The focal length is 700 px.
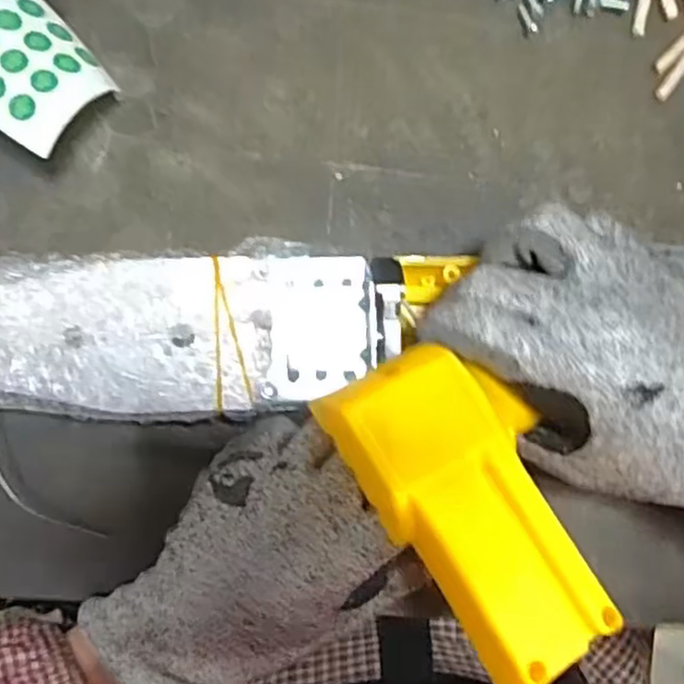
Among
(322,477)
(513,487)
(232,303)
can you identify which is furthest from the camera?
(232,303)

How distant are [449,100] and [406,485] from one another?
18.4cm

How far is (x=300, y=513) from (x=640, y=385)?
125 mm

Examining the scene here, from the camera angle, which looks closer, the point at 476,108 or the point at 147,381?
the point at 147,381

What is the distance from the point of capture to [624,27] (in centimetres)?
33.0

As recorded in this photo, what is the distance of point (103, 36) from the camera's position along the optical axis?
0.31m

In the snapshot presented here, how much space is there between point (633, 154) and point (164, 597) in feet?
0.92

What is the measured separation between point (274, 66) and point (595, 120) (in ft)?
0.47

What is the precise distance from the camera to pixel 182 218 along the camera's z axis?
310 millimetres

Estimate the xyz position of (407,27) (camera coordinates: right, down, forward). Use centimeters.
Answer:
(2.8, -13.2, 32.4)

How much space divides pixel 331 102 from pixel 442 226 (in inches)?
2.79

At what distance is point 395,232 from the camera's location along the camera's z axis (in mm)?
320

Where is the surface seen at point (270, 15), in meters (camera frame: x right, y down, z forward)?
(-0.030, -0.133, 0.316)

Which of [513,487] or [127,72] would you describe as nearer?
[513,487]

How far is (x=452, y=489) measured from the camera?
8.73 inches

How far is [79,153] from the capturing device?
0.31 m

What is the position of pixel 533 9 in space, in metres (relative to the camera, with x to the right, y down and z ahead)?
(0.082, -0.140, 0.325)

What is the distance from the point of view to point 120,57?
0.31 meters

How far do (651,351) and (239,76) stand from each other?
0.20 metres

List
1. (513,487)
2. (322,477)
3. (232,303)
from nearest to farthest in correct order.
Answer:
(513,487)
(322,477)
(232,303)

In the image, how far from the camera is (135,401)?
10.68 inches

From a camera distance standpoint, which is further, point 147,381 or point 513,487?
point 147,381

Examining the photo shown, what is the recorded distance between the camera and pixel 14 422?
292 mm
